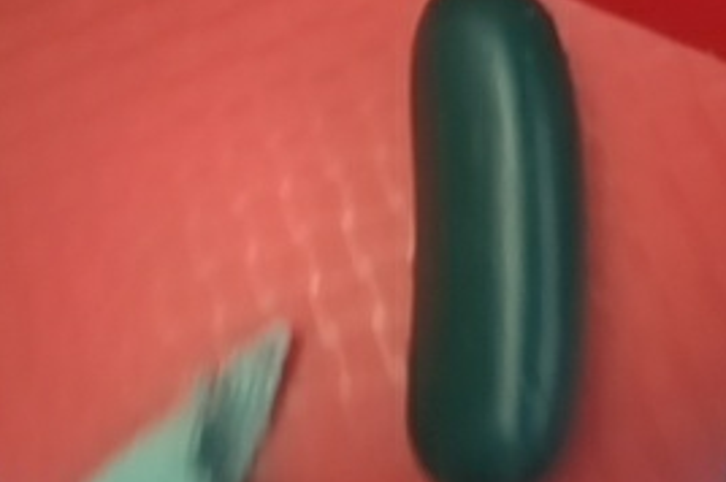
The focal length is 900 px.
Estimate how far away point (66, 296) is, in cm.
15.0
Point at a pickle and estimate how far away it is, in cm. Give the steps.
Location: (494, 239)
Opposite edges: (416, 238), (584, 241)
Apparent size = √((584 − 416)² + (241 − 238)²) = 168 px
Physical size ≈ 2.4 cm
Depth = focal length × physical size ÷ apparent size = 900 × 2.4 ÷ 168 = 12.9 cm
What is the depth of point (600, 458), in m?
0.13
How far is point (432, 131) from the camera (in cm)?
13.4
